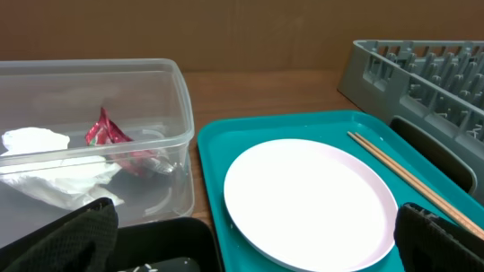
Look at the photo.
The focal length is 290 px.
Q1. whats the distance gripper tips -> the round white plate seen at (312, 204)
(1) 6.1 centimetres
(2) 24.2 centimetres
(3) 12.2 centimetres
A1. 2

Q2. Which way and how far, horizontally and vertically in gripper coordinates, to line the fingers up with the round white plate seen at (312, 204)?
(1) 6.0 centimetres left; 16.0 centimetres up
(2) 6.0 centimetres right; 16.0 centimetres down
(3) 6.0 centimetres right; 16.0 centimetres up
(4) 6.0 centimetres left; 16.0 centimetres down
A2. 2

